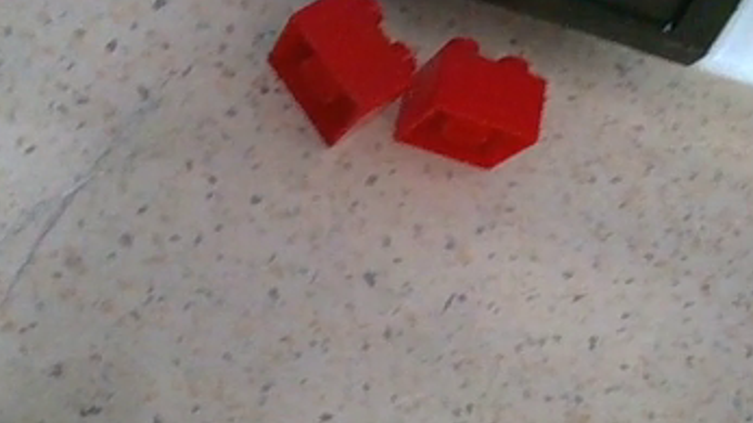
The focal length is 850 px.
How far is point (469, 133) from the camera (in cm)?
24.0
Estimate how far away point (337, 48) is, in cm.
21.6
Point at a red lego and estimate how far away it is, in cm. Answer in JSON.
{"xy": [333, 57], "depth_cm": 21.5}
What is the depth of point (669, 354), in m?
0.264
